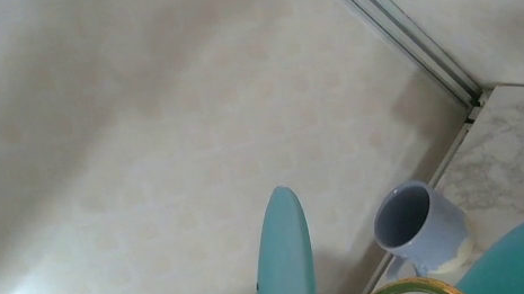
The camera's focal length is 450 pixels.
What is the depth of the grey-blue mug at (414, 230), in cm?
52.4
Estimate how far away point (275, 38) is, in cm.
57.8
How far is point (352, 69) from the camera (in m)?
0.633
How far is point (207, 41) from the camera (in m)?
0.543
